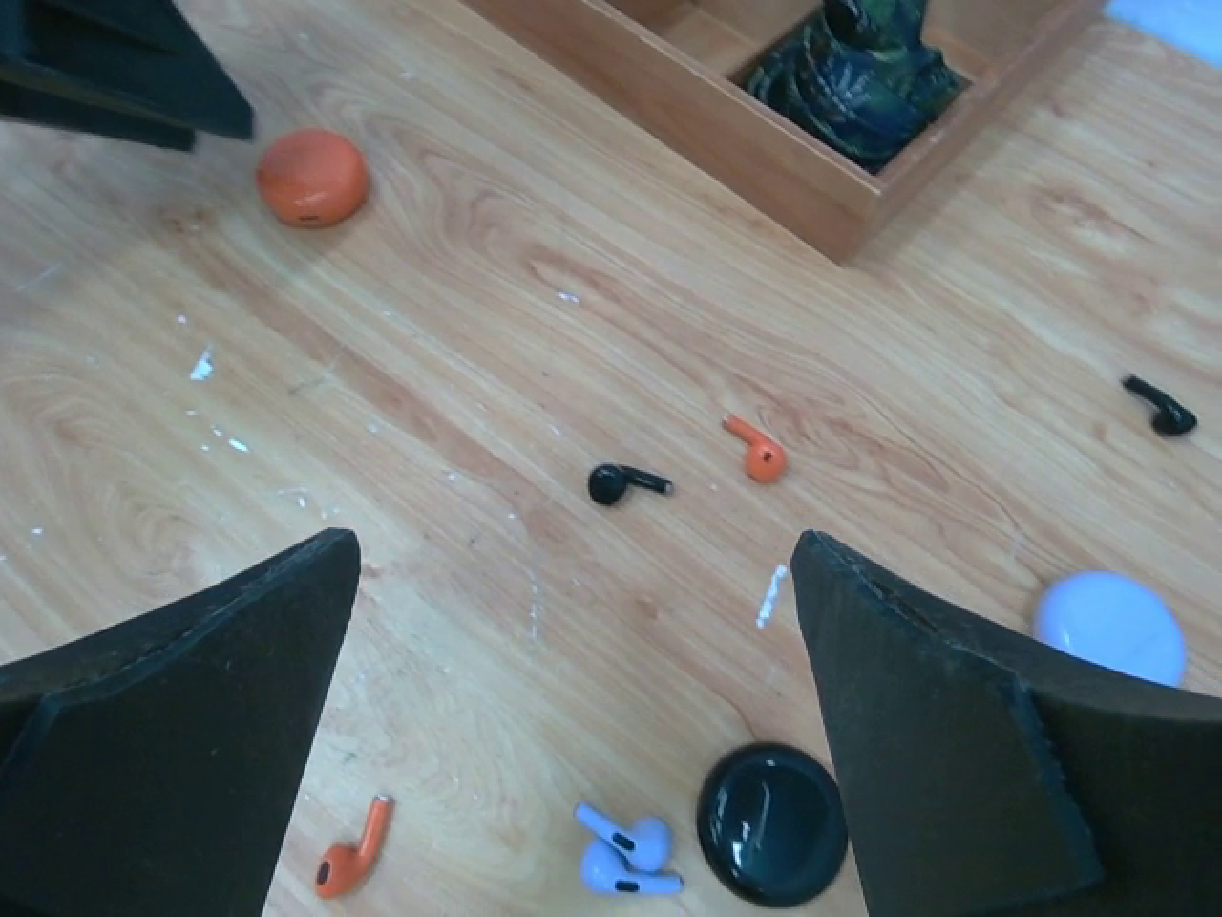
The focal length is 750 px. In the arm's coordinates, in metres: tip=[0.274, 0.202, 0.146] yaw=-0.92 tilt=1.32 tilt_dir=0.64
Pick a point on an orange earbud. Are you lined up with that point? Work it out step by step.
Orange earbud: at (346, 864)
Spot straight below the gripper: (569, 669)
Error right in the picture ≈ -0.069 m
Error up in the picture ≈ -0.063 m
Picture right, in the arm's axes = (cos(yaw), sin(yaw)) = (cos(-0.92), sin(-0.92)) = (0.606, -0.796)
Picture up, in the arm's axes = (-sin(yaw), cos(yaw)) = (0.796, 0.606)
Move = error right × picture right + error up × picture up = -0.069 × (0.606, -0.796) + (-0.063) × (0.796, 0.606) = (-0.092, 0.017) m
Goal = tip + move = (0.274, 0.202) + (-0.092, 0.017) = (0.182, 0.219) m
Length of the move = √((-0.092)² + 0.017²) = 0.094 m
Lined up (within 0.02 m)? 0.094 ≥ 0.02, so no
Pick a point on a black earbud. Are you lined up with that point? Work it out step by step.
Black earbud: at (608, 478)
Spot straight below the gripper: (569, 669)
Error right in the picture ≈ 0.014 m
Error up in the picture ≈ 0.071 m
Picture right, in the arm's axes = (cos(yaw), sin(yaw)) = (cos(-0.92), sin(-0.92)) = (0.606, -0.796)
Picture up, in the arm's axes = (-sin(yaw), cos(yaw)) = (0.796, 0.606)
Move = error right × picture right + error up × picture up = 0.014 × (0.606, -0.796) + 0.071 × (0.796, 0.606) = (0.065, 0.032) m
Goal = tip + move = (0.274, 0.202) + (0.065, 0.032) = (0.339, 0.234) m
Length of the move = √(0.065² + 0.032²) = 0.072 m
Lined up (within 0.02 m)? 0.072 ≥ 0.02, so no
